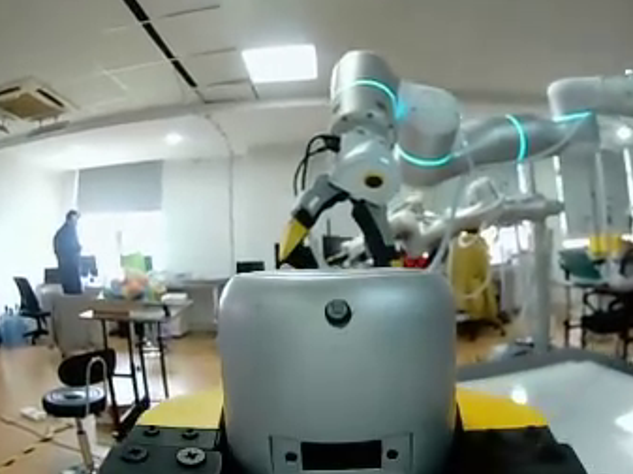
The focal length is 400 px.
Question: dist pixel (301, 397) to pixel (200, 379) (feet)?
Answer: Approximately 11.8 feet

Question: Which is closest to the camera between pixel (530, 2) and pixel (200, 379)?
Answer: Pixel (530, 2)

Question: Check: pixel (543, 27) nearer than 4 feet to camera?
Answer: No

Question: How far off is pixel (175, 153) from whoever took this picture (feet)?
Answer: Approximately 16.2 feet

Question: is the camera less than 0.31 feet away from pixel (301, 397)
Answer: Yes

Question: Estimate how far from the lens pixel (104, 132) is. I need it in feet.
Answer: Approximately 13.1 feet

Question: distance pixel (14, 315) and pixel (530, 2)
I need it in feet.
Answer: Approximately 20.0 feet

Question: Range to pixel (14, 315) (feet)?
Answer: Approximately 12.5 feet

